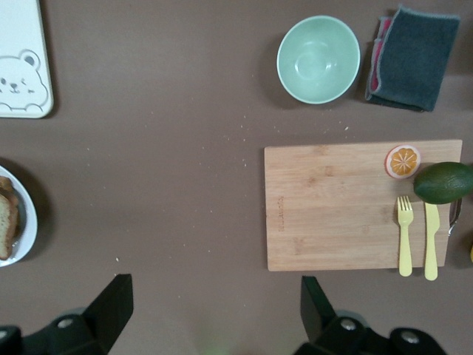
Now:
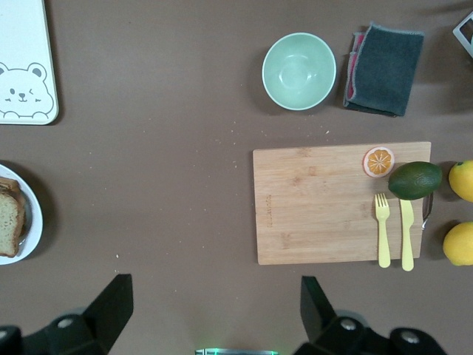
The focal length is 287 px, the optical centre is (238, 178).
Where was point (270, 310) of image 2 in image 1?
[279, 319]
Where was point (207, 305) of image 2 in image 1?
[212, 313]
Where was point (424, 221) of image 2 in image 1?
[451, 227]
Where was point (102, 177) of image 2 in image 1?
[101, 175]
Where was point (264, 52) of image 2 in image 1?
[279, 38]
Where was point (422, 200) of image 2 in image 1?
[450, 203]
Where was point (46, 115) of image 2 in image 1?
[40, 107]
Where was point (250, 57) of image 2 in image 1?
[263, 44]
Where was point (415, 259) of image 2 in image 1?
[440, 267]
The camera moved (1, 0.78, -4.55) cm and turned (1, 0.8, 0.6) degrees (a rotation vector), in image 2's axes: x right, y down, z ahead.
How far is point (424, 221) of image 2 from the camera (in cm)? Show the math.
In image 1: (451, 227)
Lens distortion: small
Corrected for the turn = (451, 227) rotated by (-1, -0.8, -0.6) degrees = (446, 229)
Disparity in x = 446 - 424 = 22 px
Pixels from centre = 446 - 238 = 208 px
Depth = (focal length * move right - pixels from centre * move ahead) / disparity = (287 * 1 - 208 * (-4.55)) / 22 = (287 - (-946.4)) / 22 = 1233.4 / 22 = 56.1 cm
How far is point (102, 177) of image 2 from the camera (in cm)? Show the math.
In image 1: (101, 175)
Lens distortion: small
Corrected for the turn = (101, 175) rotated by (-1, -0.8, -0.6) degrees = (96, 181)
Disparity in x = 96 - 102 = -6 px, too small to triangulate
Estimated depth: about 57.3 cm
